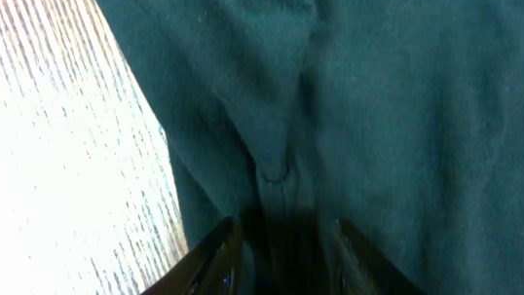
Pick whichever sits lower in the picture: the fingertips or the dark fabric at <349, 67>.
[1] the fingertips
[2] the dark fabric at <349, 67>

[1] the fingertips

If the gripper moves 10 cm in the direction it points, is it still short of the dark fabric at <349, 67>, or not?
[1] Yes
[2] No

[2] No

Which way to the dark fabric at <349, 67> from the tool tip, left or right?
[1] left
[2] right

[2] right

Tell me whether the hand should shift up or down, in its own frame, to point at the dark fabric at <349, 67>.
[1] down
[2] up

[2] up

